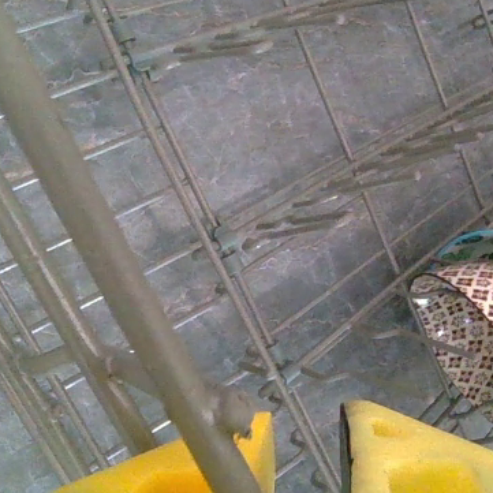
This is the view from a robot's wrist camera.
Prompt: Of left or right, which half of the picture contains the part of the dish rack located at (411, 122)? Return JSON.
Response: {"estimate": "right"}

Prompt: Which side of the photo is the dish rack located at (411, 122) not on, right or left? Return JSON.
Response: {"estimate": "left"}

